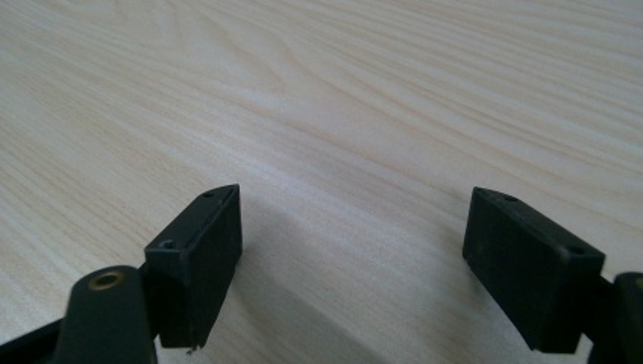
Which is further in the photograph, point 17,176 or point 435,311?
point 17,176

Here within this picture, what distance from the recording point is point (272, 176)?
12.0 centimetres

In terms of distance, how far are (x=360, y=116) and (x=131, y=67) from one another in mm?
106

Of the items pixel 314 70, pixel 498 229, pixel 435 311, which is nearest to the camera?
pixel 498 229

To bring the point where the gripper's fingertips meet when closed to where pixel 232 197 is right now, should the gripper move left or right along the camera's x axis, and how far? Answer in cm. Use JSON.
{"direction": "left", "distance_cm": 3.1}

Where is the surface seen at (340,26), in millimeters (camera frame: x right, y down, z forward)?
(10, -76, 162)

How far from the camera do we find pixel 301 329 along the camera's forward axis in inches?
3.73

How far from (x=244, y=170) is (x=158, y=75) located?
2.62 inches

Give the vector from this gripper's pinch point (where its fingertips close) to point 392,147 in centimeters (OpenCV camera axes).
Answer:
(1.8, -1.9, 1.4)

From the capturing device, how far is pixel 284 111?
135 mm

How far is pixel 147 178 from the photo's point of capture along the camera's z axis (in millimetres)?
120

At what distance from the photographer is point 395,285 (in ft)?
0.33

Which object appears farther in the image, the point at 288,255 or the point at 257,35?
the point at 257,35

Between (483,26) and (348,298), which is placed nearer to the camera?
(348,298)

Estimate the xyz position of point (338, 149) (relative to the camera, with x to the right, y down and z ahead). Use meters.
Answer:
(0.007, -0.012, 0.125)

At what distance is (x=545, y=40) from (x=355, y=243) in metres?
0.14

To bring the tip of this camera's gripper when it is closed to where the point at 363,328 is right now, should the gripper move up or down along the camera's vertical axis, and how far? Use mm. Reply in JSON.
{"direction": "down", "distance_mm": 36}

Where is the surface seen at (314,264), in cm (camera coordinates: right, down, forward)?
(-0.2, 2.6, 10.4)

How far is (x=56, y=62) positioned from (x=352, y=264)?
160 mm

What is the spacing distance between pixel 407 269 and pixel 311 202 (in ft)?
0.12

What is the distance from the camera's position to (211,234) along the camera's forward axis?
70mm

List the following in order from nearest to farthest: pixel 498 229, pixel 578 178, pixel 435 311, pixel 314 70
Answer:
pixel 498 229 < pixel 435 311 < pixel 578 178 < pixel 314 70

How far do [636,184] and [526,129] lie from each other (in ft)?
0.13

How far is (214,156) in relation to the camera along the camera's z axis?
12.4 centimetres

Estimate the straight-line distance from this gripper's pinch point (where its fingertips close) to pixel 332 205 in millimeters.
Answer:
5

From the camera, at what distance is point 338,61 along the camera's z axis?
5.90 inches

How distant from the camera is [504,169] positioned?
4.76 inches
